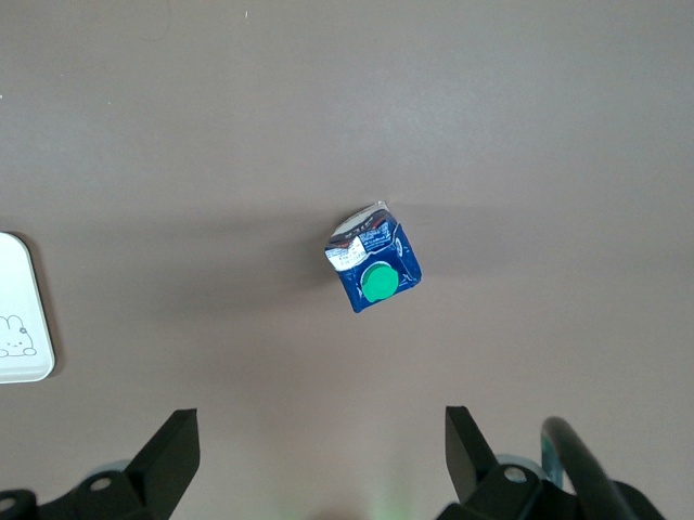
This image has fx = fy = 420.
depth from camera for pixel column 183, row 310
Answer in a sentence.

Pixel column 183, row 310 appears at a camera distance of 584 millimetres.

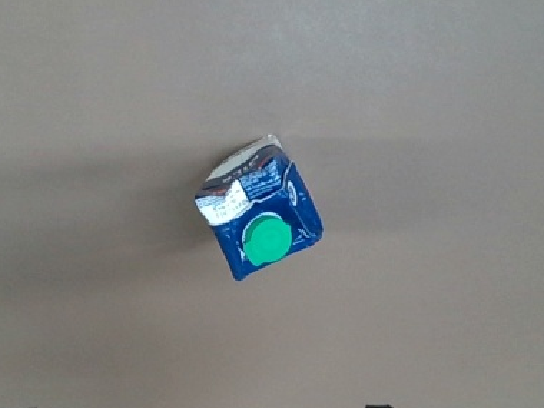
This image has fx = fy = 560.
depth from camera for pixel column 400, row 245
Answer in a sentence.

Pixel column 400, row 245 appears at a camera distance of 585 millimetres.

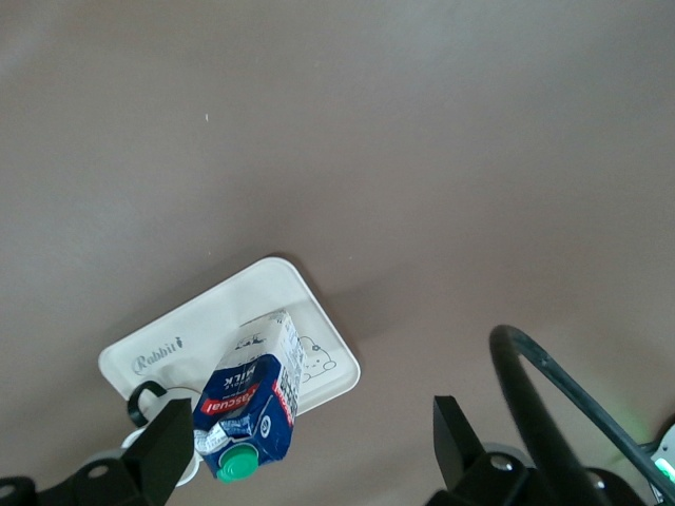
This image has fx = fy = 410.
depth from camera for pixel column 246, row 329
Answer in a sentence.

Pixel column 246, row 329 appears at a camera distance of 501 millimetres.

